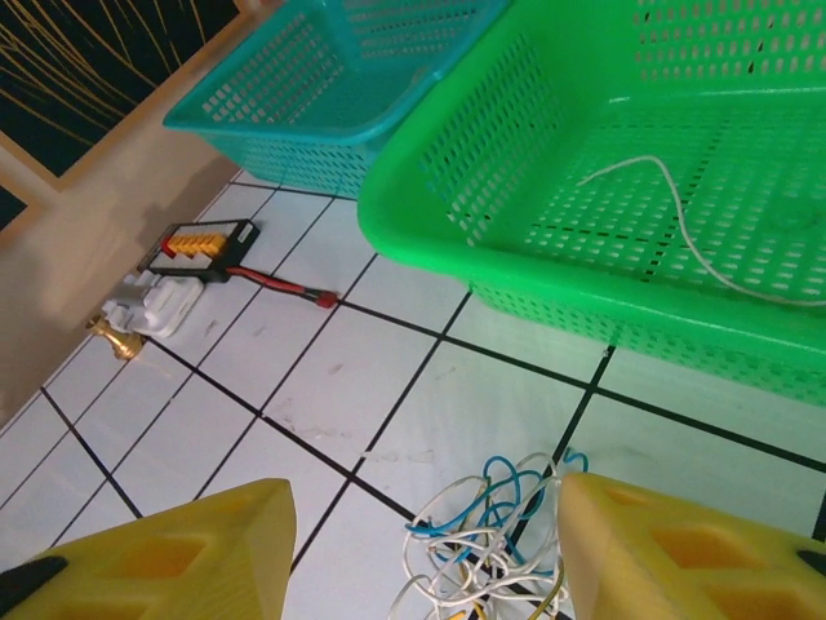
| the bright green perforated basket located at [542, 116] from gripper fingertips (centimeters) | 32 |
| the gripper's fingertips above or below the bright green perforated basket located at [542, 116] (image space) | below |
